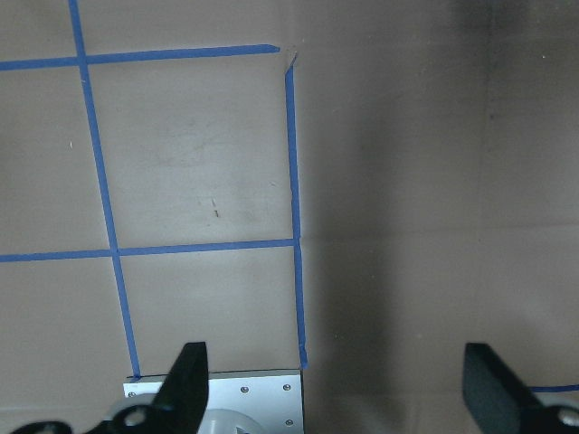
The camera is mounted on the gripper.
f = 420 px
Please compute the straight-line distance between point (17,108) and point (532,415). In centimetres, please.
Roughly 59 cm.
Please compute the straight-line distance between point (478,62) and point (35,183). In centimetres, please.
Roughly 56 cm.
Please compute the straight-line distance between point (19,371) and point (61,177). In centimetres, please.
Roughly 30 cm.
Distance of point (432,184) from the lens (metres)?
It's 0.54 m away.
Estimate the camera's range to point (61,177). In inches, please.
Its depth is about 21 in.
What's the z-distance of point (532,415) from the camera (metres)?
Maybe 0.10 m.
